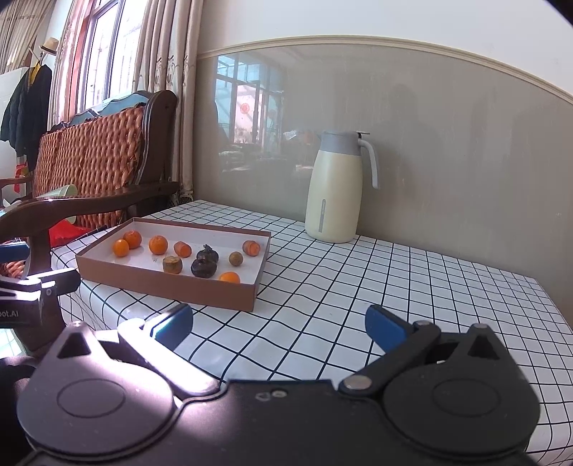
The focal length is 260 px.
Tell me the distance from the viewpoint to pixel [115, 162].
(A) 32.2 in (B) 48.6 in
A
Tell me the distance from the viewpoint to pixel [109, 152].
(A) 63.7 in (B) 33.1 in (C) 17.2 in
B
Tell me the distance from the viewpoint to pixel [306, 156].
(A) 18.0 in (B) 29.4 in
B
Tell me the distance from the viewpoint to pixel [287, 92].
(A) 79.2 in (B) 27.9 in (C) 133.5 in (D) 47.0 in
B
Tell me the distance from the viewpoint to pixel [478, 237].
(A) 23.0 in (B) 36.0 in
A
